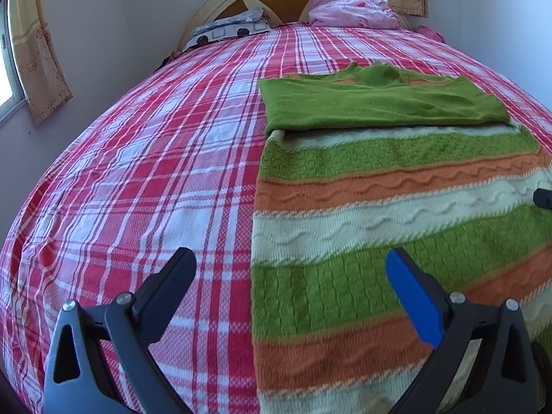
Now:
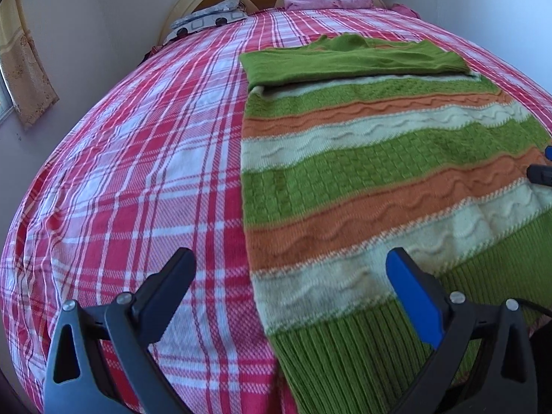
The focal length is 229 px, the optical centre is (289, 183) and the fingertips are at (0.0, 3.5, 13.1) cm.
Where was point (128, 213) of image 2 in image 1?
[121, 279]
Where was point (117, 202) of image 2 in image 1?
[110, 260]
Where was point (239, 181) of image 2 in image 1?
[248, 272]
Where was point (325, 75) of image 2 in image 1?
[359, 123]
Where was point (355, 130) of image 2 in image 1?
[394, 215]
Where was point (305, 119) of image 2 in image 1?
[334, 188]
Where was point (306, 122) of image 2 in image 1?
[335, 195]
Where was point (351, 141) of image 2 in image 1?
[389, 232]
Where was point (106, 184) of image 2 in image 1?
[100, 228]
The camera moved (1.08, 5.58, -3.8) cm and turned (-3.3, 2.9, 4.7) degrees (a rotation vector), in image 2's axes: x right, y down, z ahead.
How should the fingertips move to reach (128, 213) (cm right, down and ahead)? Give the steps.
Match in image 1: (121, 279)
Lens distortion: too large to triangulate
Depth ≈ 17.8 cm
Right of the camera ≈ -15.3 cm
Down from the camera ≈ 2.9 cm
Offset = (right, down, depth) - fingertips = (-15.3, 2.9, 17.8) - (0.0, 3.5, 13.1) = (-15.3, -0.6, 4.7) cm
If I closed now, would that point be between the fingertips? no
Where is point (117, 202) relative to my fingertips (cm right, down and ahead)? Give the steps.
Match in image 1: (110, 260)
Lens distortion: too large to triangulate
Depth ≈ 18.9 cm
Right of the camera ≈ -17.8 cm
Down from the camera ≈ 2.0 cm
Offset = (right, down, depth) - fingertips = (-17.8, 2.0, 18.9) - (0.0, 3.5, 13.1) = (-17.8, -1.5, 5.8) cm
If I closed now, would that point be between the fingertips? no
